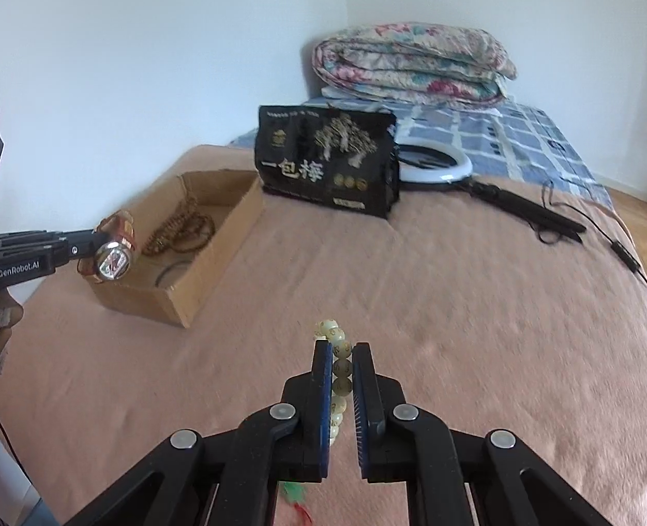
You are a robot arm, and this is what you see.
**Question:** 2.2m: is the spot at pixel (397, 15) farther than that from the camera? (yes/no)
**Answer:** no

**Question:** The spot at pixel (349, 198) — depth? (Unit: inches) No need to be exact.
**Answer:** 18in

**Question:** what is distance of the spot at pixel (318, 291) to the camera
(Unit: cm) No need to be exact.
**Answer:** 35cm

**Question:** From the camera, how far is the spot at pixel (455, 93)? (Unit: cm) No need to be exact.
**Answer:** 95cm

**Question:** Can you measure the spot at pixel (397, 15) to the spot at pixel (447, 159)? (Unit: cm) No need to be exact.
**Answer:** 114cm

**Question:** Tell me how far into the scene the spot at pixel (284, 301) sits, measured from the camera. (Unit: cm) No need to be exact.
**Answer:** 35cm

